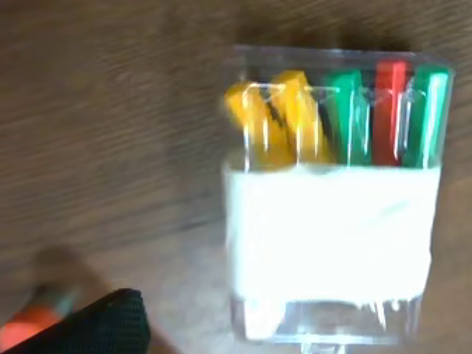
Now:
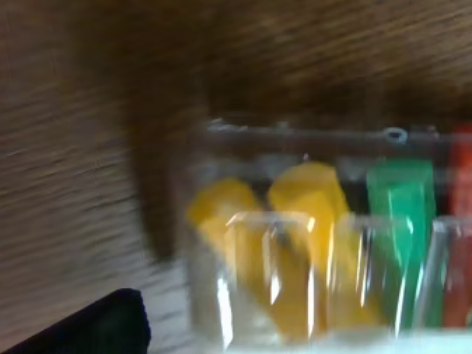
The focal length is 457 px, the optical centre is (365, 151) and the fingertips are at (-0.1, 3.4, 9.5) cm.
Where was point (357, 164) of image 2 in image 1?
[317, 68]
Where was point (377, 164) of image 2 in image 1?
[329, 72]
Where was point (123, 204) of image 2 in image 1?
[183, 110]
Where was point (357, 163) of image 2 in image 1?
[318, 72]
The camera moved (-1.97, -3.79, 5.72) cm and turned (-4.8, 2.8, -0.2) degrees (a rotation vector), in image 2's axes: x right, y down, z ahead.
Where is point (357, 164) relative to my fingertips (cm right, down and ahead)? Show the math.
Match in image 1: (317, 68)
Lens distortion: small
With the camera's turn undone = (317, 68) rotated by (4.8, -2.8, 0.2) degrees = (293, 27)
Disparity in y = 27 - 164 = -137 px
Pixels from centre = 27 - 151 = -124 px
Depth = (focal length * move down - pixels from centre * move ahead) / disparity = (457 * (-3.79) - (-124) * 5.72) / (-137) = (-1732.03 - (-709.28)) / (-137) = -1022.75 / (-137) = 7.5 cm
Right of the camera = (x - centre x) * depth / focal length = (357 - 365) * 7.5 / 457 = -0.1 cm
Down from the camera = (y - centre y) * depth / focal length = (164 - 151) * 7.5 / 457 = 0.2 cm
Offset = (right, down, depth) - fingertips = (-0.1, 0.2, 7.5) - (-0.1, 3.4, 9.5) = (0.0, -3.2, -2.0) cm
Would closing now pinch that exact spot? no
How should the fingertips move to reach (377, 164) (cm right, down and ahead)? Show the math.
Match in image 1: (329, 72)
Lens distortion: small
With the camera's turn undone = (329, 72) rotated by (4.8, -2.8, 0.2) degrees = (306, 31)
Disparity in y = 31 - 164 = -133 px
Pixels from centre = 31 - 151 = -120 px
Depth = (focal length * move down - pixels from centre * move ahead) / disparity = (457 * (-3.79) - (-120) * 5.72) / (-133) = (-1732.03 - (-686.4)) / (-133) = -1045.63 / (-133) = 7.9 cm
Right of the camera = (x - centre x) * depth / focal length = (377 - 365) * 7.9 / 457 = 0.2 cm
Down from the camera = (y - centre y) * depth / focal length = (164 - 151) * 7.9 / 457 = 0.2 cm
Offset = (right, down, depth) - fingertips = (0.2, 0.2, 7.9) - (-0.1, 3.4, 9.5) = (0.3, -3.2, -1.6) cm
Would closing now pinch that exact spot? no
